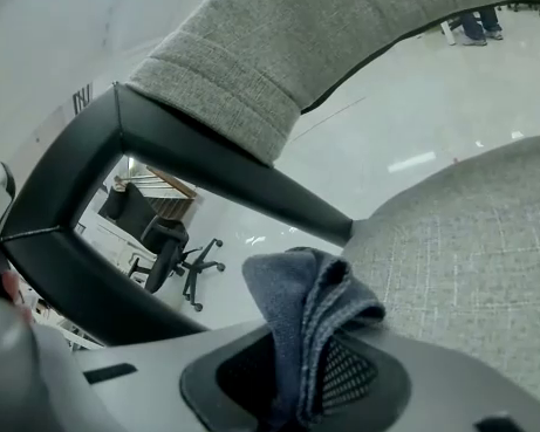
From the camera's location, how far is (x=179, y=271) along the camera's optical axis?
1.333 metres

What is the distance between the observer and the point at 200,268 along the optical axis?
1.419 metres

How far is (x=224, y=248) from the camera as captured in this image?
60.02 inches

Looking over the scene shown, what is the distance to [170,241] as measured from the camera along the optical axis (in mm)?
1238

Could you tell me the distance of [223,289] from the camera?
3.877 feet

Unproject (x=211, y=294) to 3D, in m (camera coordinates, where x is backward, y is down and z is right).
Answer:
(-1.266, 0.591, -0.464)

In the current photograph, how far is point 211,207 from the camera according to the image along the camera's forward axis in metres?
2.254

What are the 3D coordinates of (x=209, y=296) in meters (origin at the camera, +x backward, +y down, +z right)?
(-1.265, 0.611, -0.485)

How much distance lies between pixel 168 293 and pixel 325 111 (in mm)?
2803

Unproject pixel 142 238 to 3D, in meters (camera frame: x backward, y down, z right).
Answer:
(-1.041, 0.129, -0.833)

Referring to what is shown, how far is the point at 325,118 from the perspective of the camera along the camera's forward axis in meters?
1.591

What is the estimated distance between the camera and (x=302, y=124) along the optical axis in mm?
1944

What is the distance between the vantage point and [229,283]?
1167mm
